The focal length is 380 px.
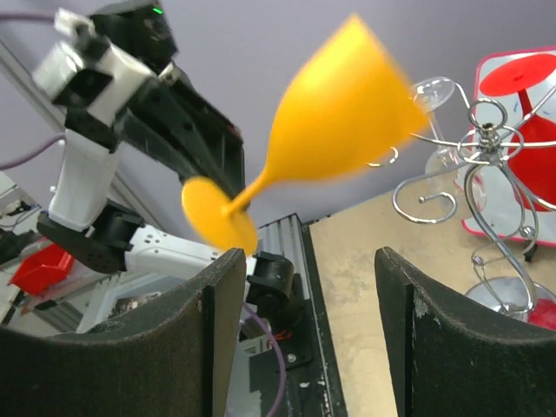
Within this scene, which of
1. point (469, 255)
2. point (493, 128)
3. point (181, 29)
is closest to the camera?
point (493, 128)

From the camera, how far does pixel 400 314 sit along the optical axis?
0.103m

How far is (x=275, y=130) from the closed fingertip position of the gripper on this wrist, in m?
0.125

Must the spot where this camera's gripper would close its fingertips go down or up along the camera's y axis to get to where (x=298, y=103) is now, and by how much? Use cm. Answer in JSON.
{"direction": "up", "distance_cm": 8.2}

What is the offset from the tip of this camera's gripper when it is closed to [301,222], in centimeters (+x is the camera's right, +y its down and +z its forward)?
(4.8, 1.8, 78.0)

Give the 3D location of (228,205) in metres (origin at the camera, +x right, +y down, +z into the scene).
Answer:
(-0.036, -0.002, 0.290)

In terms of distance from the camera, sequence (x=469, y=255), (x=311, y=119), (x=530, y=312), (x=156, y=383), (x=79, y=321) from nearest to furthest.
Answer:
1. (x=156, y=383)
2. (x=311, y=119)
3. (x=530, y=312)
4. (x=469, y=255)
5. (x=79, y=321)

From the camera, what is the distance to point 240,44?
69.1cm

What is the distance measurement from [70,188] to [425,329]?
0.526 meters

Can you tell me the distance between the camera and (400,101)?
214 mm

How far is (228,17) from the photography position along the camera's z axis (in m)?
0.666

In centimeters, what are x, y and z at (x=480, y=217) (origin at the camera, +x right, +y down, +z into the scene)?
(23.3, 1.0, 41.3)

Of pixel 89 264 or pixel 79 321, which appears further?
pixel 79 321

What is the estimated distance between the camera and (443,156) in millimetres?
447

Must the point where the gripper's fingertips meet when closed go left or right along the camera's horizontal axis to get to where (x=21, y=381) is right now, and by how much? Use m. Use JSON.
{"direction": "left", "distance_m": 0.040}

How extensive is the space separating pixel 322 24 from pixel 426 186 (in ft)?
1.292

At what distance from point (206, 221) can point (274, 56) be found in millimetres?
525

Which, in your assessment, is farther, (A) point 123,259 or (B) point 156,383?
(A) point 123,259

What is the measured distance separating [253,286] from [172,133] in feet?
1.070

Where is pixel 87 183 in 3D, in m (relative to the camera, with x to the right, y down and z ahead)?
(-0.240, -0.031, 0.501)

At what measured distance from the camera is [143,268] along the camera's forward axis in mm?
590

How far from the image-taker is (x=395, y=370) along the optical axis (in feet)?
0.360

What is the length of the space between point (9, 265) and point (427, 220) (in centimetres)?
147.6

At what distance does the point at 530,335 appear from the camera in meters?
0.058

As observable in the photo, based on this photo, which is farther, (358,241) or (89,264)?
(358,241)

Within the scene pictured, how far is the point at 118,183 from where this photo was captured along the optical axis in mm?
837

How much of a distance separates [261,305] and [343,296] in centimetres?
16.8
